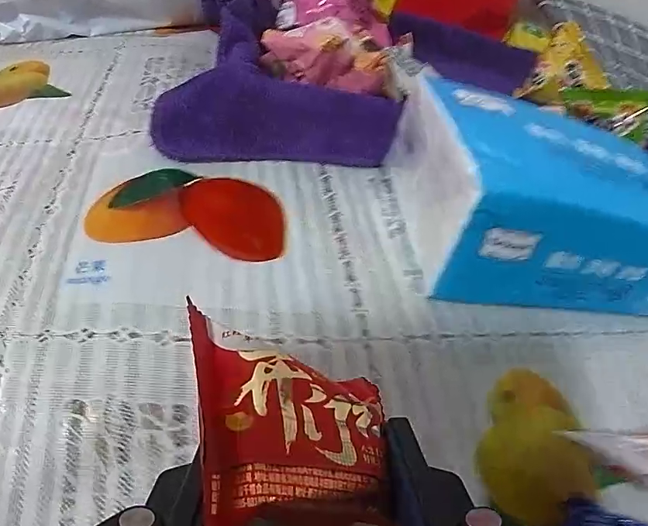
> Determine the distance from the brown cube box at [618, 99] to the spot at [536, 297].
I can't spot any brown cube box.
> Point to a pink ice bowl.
This image doesn't seem to have a pink ice bowl in it.
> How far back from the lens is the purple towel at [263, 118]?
Around 0.211 m.
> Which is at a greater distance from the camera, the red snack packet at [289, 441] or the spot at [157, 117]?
The spot at [157, 117] is further.
